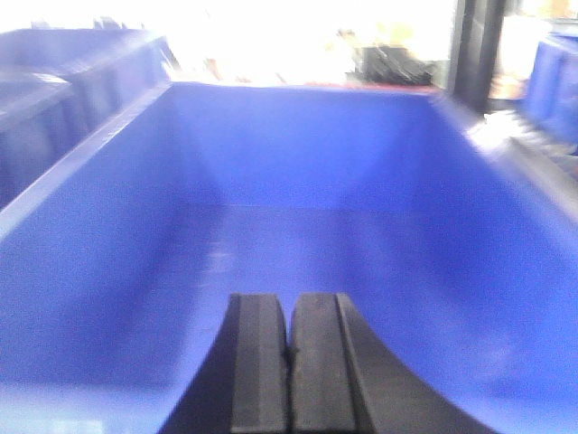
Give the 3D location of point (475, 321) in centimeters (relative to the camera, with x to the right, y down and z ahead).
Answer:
(15.9, 10.1, 38.6)

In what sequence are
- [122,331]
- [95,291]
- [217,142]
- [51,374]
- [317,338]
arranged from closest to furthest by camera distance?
[317,338] → [51,374] → [95,291] → [122,331] → [217,142]

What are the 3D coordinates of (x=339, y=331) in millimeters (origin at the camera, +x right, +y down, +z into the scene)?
(11, 27, 96)

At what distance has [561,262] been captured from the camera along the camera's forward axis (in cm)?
27.1

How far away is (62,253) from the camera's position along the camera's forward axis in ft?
0.984

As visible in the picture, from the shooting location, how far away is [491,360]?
1.145ft

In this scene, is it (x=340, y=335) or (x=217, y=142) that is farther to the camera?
(x=217, y=142)

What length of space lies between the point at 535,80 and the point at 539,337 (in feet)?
2.613

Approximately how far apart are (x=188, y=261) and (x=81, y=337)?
6.89 inches

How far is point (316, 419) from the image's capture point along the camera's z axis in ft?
0.246

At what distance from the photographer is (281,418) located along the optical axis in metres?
0.072

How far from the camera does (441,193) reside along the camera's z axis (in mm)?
489

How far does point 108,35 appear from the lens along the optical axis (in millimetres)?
1014

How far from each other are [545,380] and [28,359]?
31.0cm

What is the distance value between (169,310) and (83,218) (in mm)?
138

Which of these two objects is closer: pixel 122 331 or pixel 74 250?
pixel 74 250

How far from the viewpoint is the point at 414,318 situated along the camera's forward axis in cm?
42.3

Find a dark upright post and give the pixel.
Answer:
(473, 50)
